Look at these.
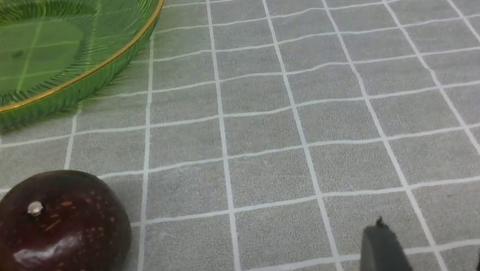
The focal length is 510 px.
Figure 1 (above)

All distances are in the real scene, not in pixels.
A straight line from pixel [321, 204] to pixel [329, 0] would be 23 centimetres long.
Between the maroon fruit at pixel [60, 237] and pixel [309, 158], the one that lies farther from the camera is pixel [309, 158].
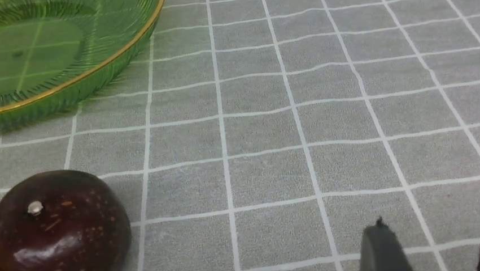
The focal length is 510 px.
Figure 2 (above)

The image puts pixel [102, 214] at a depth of 23 centimetres.
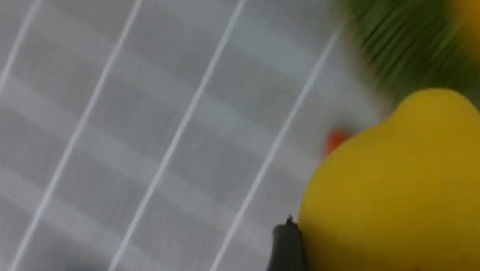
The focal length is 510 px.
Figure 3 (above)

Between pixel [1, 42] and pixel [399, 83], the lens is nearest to pixel [399, 83].
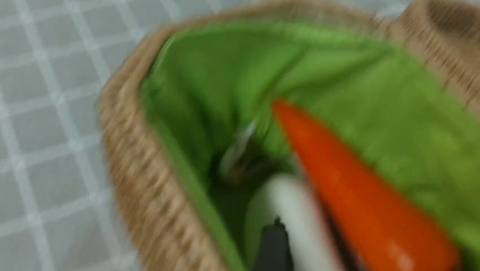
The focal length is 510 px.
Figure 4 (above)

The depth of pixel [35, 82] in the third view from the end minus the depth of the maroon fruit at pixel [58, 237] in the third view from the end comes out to 17 centimetres.
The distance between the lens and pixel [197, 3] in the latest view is 52 centimetres.
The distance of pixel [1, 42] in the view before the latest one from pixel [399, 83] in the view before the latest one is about 21 centimetres.
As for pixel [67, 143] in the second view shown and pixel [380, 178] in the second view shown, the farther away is pixel [67, 143] in the second view shown.
